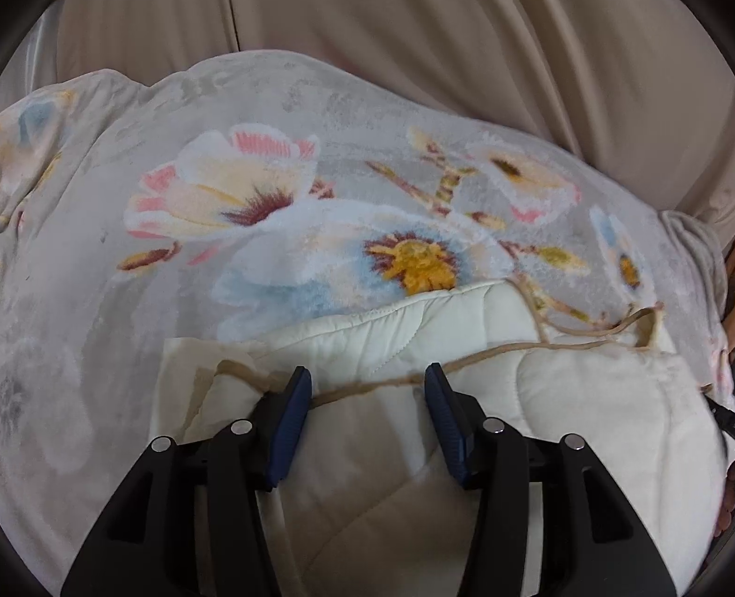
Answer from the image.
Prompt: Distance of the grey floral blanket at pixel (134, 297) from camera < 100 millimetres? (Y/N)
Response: N

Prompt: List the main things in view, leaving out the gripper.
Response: Floral blanket, cream quilted fabric item, plain beige-brown fabric

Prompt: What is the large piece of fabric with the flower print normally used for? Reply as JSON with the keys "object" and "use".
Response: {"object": "blanket", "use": "keeping warm or covering a bed or sofa"}

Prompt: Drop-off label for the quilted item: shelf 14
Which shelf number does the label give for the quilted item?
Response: The label says the quilted item goes on shelf 14.

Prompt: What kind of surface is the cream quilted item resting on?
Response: A soft, fabric-covered surface

